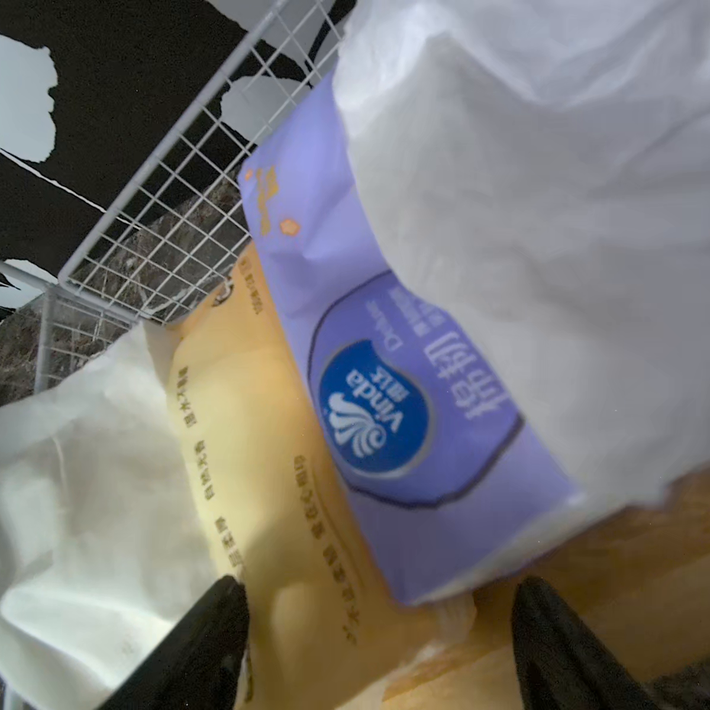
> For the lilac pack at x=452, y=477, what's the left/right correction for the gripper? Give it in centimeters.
Roughly 1.3 cm to the right.
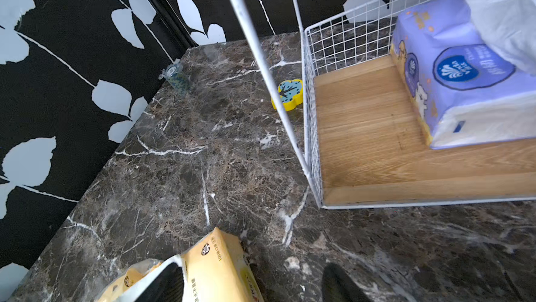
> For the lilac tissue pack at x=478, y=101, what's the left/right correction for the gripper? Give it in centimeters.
Roughly 16.3 cm to the right.
